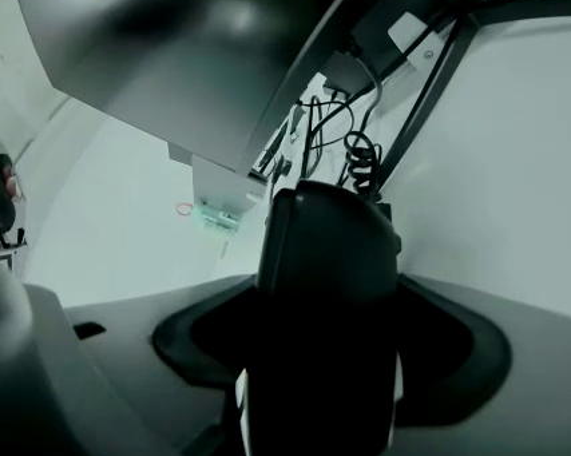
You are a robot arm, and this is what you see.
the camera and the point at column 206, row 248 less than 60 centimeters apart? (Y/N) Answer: N
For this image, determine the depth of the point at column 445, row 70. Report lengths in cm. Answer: Somewhere near 9.8 centimeters.
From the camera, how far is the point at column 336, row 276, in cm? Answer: The camera is 8.7 centimeters from the point at column 336, row 276.
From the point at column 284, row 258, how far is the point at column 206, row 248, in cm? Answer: Straight line: 122.3 centimeters.
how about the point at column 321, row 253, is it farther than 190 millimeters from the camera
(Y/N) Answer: N
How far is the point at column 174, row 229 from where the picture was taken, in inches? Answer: Roughly 47.3 inches.
